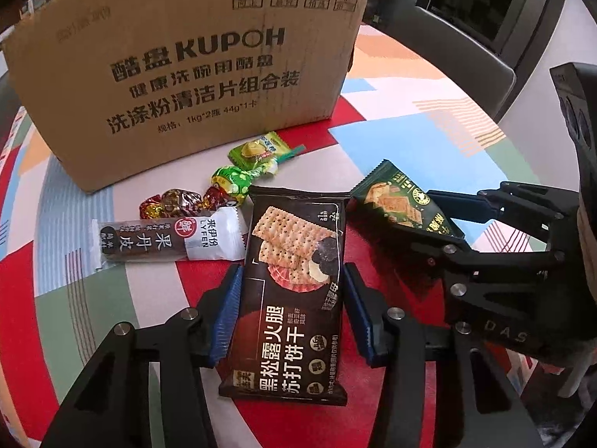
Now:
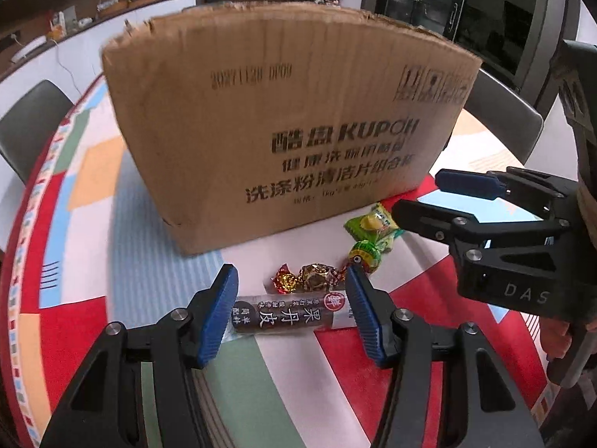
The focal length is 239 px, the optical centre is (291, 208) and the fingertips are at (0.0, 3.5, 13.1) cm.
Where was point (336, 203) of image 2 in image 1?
[213, 130]
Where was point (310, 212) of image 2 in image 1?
[185, 141]
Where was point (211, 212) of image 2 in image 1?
[85, 146]
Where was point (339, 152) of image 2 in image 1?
[185, 72]
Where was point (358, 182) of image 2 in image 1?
[228, 105]
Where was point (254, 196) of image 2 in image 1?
[117, 126]
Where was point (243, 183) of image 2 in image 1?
[103, 115]
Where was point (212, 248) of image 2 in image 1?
[106, 185]
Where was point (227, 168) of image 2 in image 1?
[85, 103]
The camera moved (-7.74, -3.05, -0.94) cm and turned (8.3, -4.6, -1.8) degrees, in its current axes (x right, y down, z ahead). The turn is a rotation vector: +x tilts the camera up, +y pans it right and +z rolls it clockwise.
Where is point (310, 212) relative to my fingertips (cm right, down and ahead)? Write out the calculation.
In image 1: (185, 141)
Lens distortion: too large to triangulate
Estimated depth: about 17.8 cm
Right of the camera = (x - centre x) * depth / focal length = (310 - 291) * 17.8 / 239 = 1.4 cm
Down from the camera = (y - centre y) * depth / focal length = (212 - 208) * 17.8 / 239 = 0.3 cm
From the fingertips = (right, down, depth) - fingertips = (1.4, 0.3, 17.8) - (0.0, 3.5, 13.1) = (1.4, -3.2, 4.7) cm
Would closing now pinch that exact spot? no
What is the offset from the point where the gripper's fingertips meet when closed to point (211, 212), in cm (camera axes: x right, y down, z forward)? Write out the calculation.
In image 1: (85, 146)
Lens distortion: too large to triangulate
Estimated depth: about 13.5 cm
Right of the camera: about -4.7 cm
Down from the camera: about 0.2 cm
From the fingertips = (right, down, depth) - fingertips = (-4.7, 0.2, 13.5) - (0.0, 3.5, 13.1) = (-4.7, -3.3, 0.4) cm
Would closing now pinch that exact spot? no
